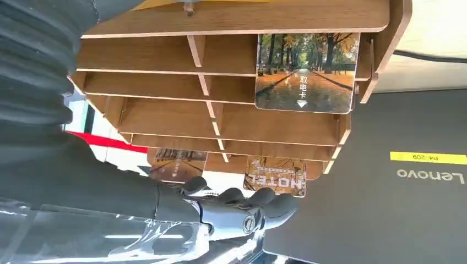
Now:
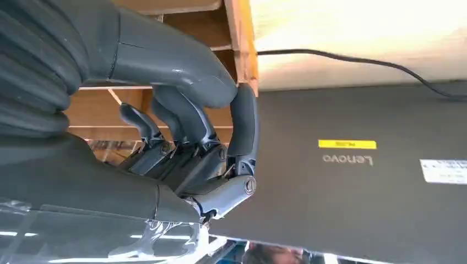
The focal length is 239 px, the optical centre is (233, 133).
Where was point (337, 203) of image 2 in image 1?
[418, 227]
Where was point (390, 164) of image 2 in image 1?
out of view
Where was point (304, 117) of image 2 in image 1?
[372, 125]
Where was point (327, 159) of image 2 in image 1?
[403, 174]
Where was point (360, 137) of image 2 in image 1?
[448, 151]
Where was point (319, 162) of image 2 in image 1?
[390, 177]
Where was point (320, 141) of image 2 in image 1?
[392, 153]
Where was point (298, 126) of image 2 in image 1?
[366, 135]
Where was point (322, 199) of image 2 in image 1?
[399, 220]
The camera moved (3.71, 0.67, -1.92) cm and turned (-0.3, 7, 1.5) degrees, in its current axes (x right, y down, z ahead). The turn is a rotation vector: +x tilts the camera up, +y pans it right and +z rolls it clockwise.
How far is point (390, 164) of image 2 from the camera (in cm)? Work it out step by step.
In image 1: out of view, so can't triangulate
Depth by eye ≈ 28.6 cm
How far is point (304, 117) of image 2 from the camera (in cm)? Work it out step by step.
In image 1: (372, 125)
Lens distortion: small
Without the rotation = (372, 125) rotated by (0.3, -7, -1.5) degrees = (335, 121)
Shift in x = 335 - 304 = 31 px
Pixels from centre = 335 - 233 = 102 px
Depth = (focal length × move right - pixels from centre × move ahead) / shift = (239 × 3.71 - 102 × (-1.92)) / 31 = (886.69 - (-195.84)) / 31 = 1082.53 / 31 = 34.9 cm
